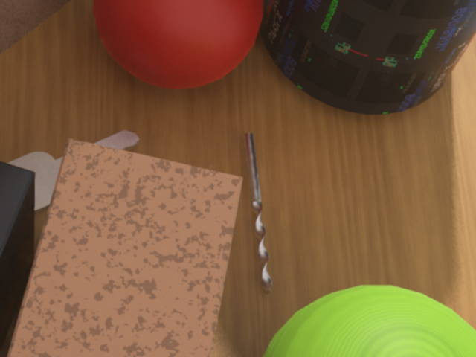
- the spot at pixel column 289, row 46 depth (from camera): 15 inches
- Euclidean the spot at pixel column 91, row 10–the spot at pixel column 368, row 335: 7 inches
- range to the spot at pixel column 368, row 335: 11 inches
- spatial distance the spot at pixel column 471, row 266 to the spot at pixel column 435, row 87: 3 inches
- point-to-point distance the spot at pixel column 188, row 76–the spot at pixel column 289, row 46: 2 inches
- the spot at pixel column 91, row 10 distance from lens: 16 inches
